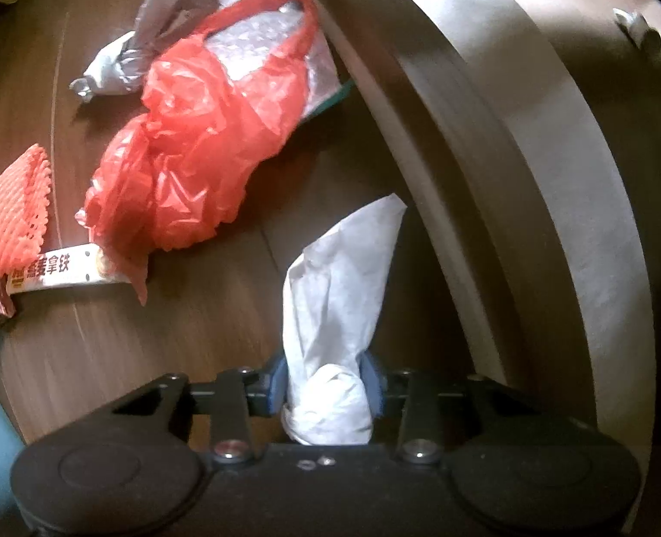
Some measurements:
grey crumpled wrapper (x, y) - (118, 69)
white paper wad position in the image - (338, 289)
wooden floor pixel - (140, 353)
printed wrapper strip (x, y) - (62, 271)
